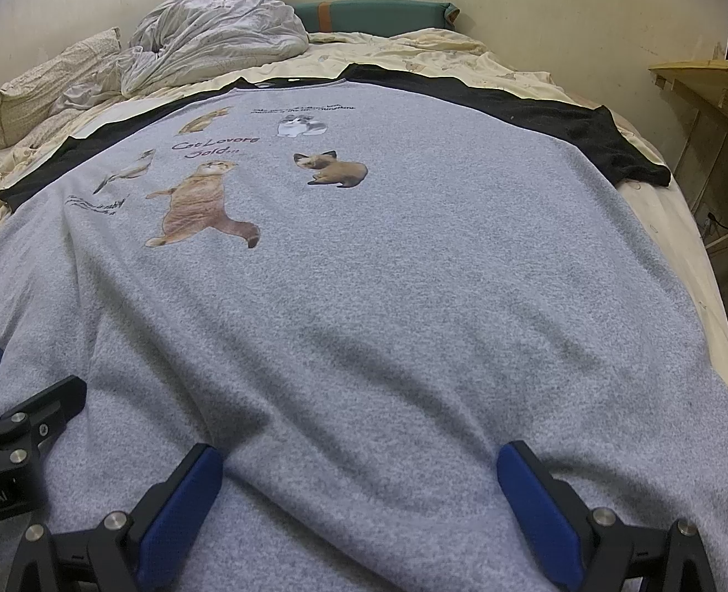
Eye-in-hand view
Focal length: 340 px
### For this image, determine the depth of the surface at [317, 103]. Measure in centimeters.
32.1 cm

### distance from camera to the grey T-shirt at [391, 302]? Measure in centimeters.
13.2 cm

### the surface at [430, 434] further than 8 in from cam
no

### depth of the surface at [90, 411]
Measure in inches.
3.6 in

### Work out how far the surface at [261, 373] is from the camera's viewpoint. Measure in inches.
4.2 in

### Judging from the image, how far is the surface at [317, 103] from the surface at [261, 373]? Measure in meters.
0.318 m

